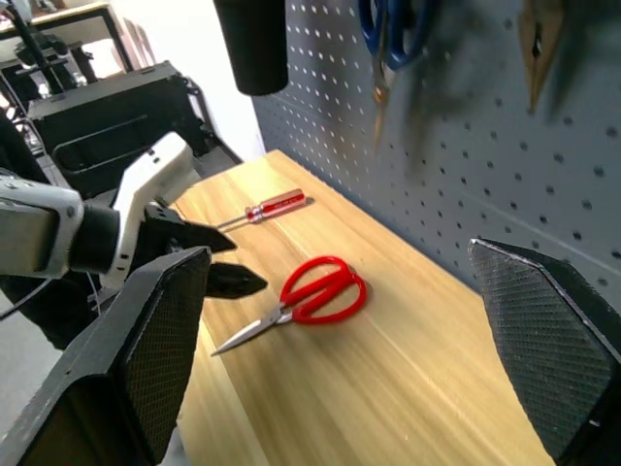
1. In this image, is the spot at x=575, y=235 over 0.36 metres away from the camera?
no
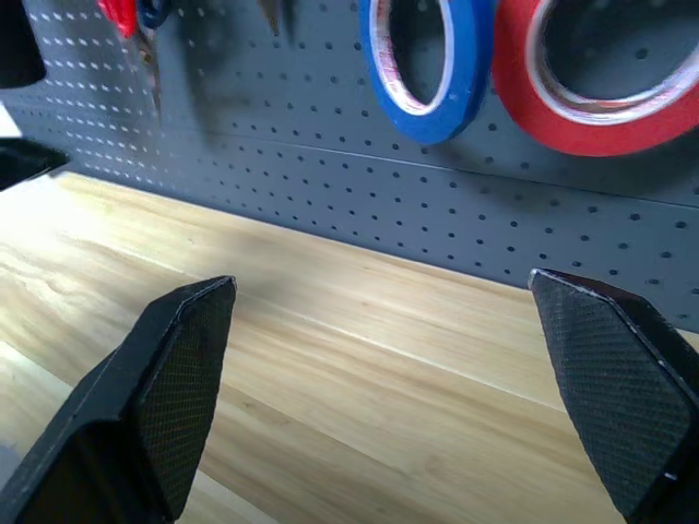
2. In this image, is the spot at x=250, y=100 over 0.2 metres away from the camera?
yes
